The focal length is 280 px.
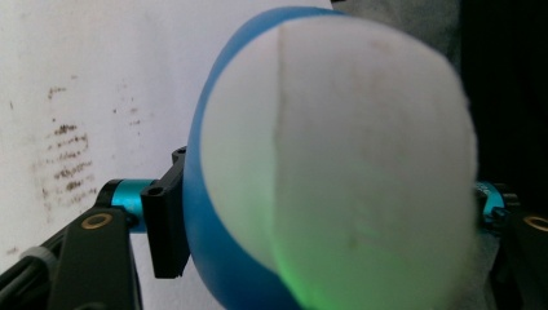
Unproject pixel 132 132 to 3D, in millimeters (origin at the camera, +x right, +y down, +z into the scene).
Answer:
(-113, -18, 222)

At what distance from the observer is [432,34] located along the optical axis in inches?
12.21

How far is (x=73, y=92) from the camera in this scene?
0.737 feet

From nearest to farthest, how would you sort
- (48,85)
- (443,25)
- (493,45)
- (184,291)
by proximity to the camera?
(184,291) < (48,85) < (493,45) < (443,25)

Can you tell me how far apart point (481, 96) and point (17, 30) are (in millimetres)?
441

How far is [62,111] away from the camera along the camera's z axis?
22.2 centimetres

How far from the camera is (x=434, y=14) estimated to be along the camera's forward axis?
31.1 cm

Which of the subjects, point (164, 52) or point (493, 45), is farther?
point (493, 45)

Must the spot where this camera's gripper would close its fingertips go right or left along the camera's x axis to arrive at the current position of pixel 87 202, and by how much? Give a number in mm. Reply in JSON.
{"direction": "left", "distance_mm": 152}

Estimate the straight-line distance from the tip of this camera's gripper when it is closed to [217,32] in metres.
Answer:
0.18

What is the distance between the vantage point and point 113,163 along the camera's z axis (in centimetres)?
21.7

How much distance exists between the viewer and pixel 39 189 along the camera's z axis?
21.2 cm

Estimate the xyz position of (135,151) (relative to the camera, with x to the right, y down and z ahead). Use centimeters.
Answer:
(-10.9, -0.3, 22.0)

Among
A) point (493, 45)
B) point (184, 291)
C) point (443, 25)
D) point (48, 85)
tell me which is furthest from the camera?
point (443, 25)

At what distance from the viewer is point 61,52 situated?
229mm

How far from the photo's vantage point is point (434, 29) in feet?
1.02

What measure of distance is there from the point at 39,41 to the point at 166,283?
0.725 ft

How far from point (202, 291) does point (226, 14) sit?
223 mm

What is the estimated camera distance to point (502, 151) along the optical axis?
0.936 feet

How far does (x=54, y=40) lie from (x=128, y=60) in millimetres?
63

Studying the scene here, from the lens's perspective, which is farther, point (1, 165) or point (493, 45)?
point (493, 45)

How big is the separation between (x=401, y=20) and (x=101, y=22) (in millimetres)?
305

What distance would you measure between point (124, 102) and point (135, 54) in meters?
0.04

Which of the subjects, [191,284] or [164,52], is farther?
[164,52]

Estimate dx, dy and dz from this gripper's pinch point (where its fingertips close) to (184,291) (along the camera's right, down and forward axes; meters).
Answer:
(-0.075, 0.092, 0.090)

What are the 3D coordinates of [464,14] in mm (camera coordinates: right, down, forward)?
(205, -151, 300)

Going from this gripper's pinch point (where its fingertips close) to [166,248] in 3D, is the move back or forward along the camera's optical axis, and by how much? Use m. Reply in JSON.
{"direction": "back", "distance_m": 0.027}
